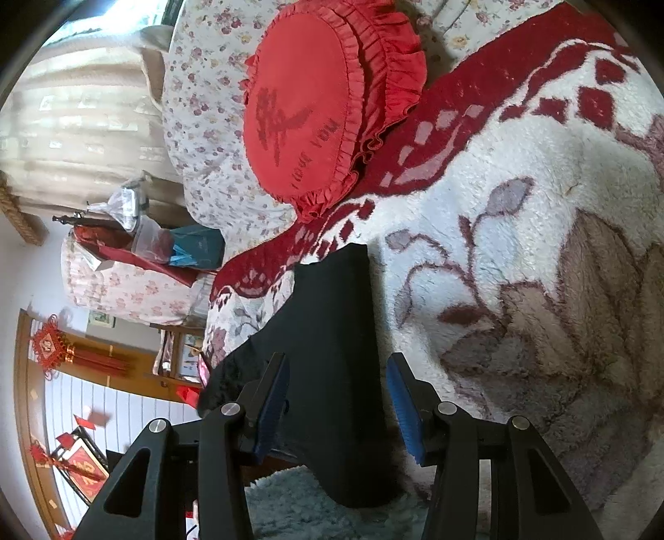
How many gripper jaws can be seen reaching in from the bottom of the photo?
Two gripper jaws can be seen.
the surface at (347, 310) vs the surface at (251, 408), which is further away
surface at (347, 310)
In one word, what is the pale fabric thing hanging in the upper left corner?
Curtain
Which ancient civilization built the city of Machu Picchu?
Machu Picchu was built by the Inca civilization.
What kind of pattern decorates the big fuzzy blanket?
Flowers and leaves
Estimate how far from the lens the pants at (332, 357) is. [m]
0.174
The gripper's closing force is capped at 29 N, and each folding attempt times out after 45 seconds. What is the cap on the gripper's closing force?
The gripper's closing force is capped at 29 N.
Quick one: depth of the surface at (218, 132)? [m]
0.522
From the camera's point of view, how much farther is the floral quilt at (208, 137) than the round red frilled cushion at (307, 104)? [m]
0.285
